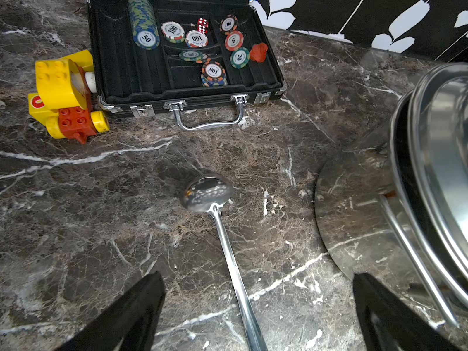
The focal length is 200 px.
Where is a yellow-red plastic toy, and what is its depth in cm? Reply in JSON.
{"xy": [60, 106], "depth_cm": 23.4}
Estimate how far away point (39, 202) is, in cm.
23.9
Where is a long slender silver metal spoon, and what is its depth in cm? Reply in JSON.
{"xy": [208, 192], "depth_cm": 25.6}
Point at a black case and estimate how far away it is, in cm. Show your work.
Location: (146, 82)
Edges: (94, 64), (278, 64)
Size in pixels = 278 - 94 = 184 px
Actual size ≈ 29.5 cm
Depth = focal length * actual size / size in pixels = 200 * 29.5 / 184 = 32.1 cm
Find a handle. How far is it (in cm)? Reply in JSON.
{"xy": [444, 307], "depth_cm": 14.3}
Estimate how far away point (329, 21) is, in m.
0.503
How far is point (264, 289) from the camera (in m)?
0.275
